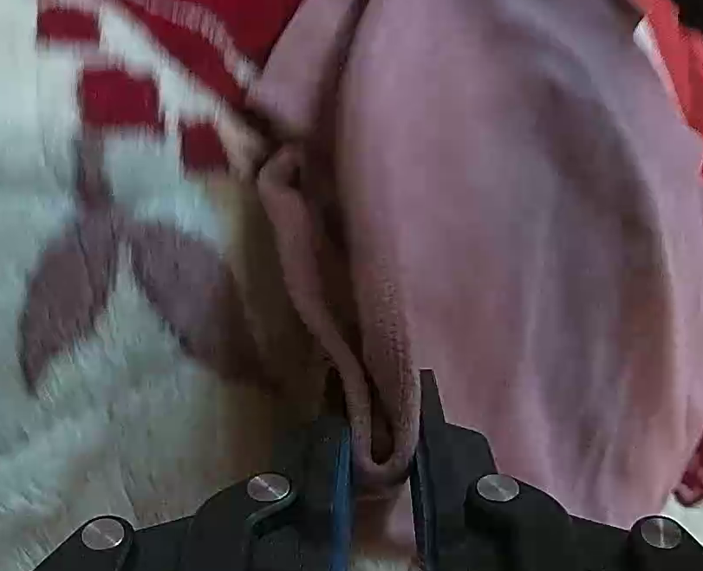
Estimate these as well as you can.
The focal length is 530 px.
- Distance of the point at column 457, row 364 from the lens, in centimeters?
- 17.0 cm.
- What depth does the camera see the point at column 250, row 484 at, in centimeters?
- 7.9 cm.
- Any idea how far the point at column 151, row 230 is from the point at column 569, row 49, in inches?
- 7.0 in.
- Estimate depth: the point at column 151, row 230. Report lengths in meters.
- 0.133 m.
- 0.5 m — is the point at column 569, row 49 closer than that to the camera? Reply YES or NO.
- YES.
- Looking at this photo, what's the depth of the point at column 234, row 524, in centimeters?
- 7.0 cm.
